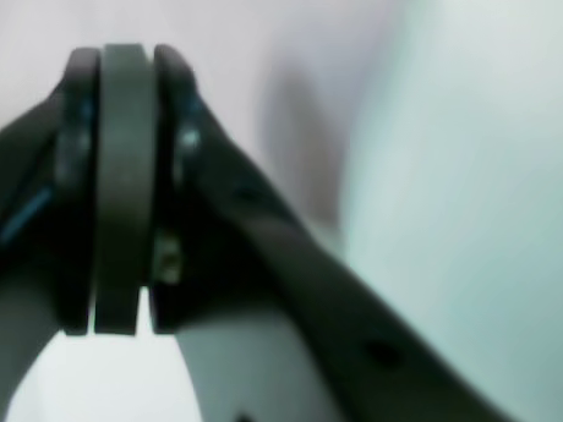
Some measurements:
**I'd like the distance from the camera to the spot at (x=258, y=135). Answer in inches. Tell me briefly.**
The distance between the lens and the spot at (x=258, y=135) is 10.4 in.

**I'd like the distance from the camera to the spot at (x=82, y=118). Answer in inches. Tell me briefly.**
The distance between the lens and the spot at (x=82, y=118) is 3.6 in.

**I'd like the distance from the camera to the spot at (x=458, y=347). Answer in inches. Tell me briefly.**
The distance between the lens and the spot at (x=458, y=347) is 10.8 in.

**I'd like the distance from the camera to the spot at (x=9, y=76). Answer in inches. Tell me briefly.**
The distance between the lens and the spot at (x=9, y=76) is 9.6 in.

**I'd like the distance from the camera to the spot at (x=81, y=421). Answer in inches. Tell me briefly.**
The distance between the lens and the spot at (x=81, y=421) is 9.7 in.

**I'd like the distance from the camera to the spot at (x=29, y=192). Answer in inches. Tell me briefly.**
The distance between the lens and the spot at (x=29, y=192) is 3.3 in.

